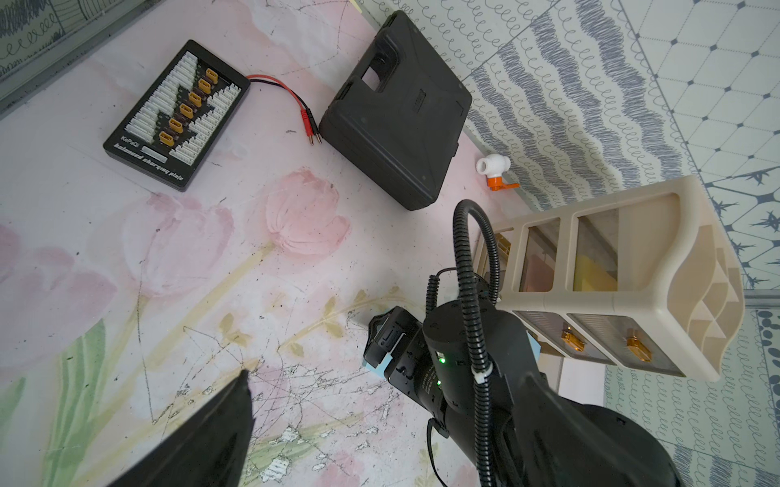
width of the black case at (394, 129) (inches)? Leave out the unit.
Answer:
7.3
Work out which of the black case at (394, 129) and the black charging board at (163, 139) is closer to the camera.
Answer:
black charging board
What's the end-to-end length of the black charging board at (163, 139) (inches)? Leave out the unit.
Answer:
5.6
